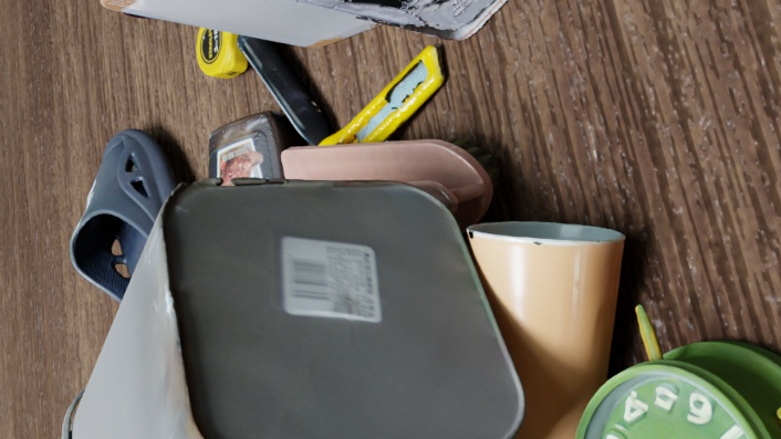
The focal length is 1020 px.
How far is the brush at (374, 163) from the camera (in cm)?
60.2
